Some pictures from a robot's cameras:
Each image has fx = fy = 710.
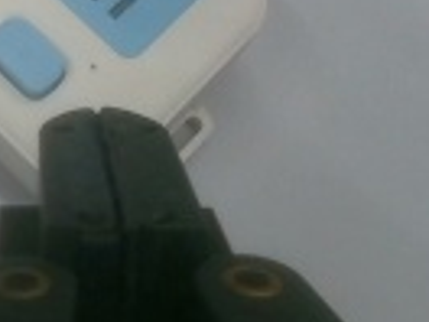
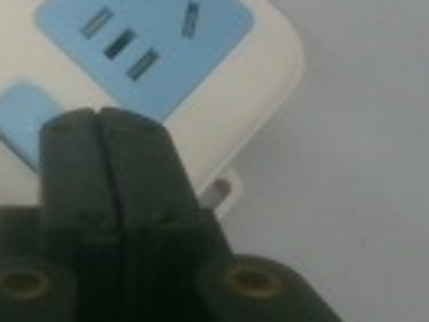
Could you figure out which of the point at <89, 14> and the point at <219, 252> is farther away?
The point at <89, 14>.
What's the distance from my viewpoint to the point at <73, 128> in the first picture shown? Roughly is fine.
117 millimetres.
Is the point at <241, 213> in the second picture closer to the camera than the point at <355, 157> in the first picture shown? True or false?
True.
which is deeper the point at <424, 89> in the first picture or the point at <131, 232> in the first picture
The point at <424, 89> in the first picture.
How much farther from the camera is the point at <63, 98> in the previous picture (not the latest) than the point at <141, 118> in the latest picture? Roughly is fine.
29 millimetres.
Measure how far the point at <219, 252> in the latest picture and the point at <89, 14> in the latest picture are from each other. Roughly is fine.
74 millimetres.
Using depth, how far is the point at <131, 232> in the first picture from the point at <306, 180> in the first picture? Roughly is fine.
120 millimetres.
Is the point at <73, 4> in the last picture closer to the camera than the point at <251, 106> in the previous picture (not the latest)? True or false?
True.
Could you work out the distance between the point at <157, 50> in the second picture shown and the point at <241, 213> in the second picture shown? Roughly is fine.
49 millimetres.
